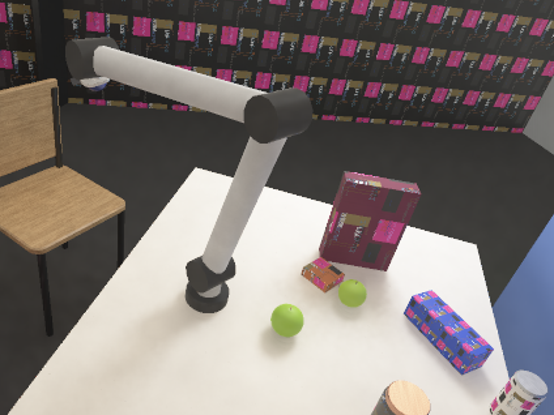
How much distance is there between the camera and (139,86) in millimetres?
944

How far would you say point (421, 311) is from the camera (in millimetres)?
1238

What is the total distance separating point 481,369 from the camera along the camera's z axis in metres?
1.189

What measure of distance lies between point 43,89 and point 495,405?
176.5 centimetres

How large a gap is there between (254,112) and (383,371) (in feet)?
2.240

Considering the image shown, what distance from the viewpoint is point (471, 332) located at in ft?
3.901

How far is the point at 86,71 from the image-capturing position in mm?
973

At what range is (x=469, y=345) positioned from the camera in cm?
115.1

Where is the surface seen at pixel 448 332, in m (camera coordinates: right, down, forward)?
(0.406, 0.298, 1.174)

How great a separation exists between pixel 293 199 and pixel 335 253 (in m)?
0.331

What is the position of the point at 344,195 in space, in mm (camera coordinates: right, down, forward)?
(176, -33, 1284)

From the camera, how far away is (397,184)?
4.259 ft

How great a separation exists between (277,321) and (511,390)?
0.501 metres

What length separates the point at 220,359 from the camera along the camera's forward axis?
1044 mm
